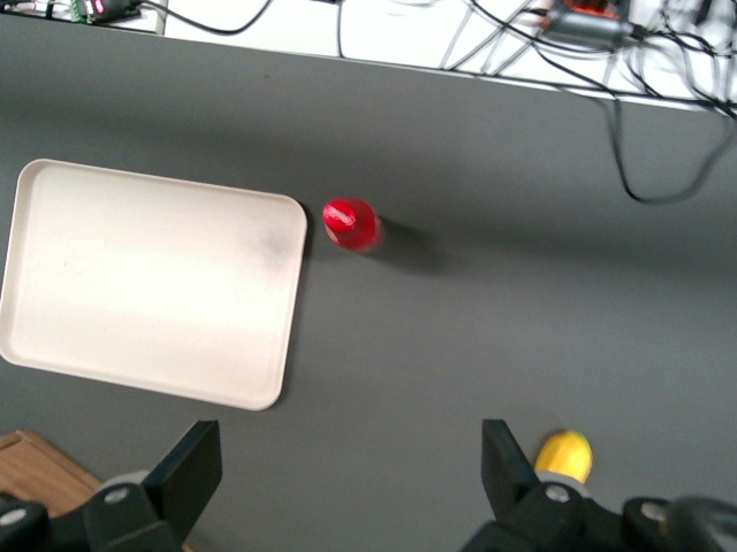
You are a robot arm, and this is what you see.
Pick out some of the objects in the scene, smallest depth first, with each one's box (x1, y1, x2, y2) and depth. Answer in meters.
- red bottle: [322, 198, 383, 253]; 0.372 m
- yellow object: [534, 431, 593, 484]; 0.505 m
- brown wooden box: [0, 430, 100, 518]; 0.534 m
- beige rectangular tray: [0, 160, 306, 409]; 0.563 m

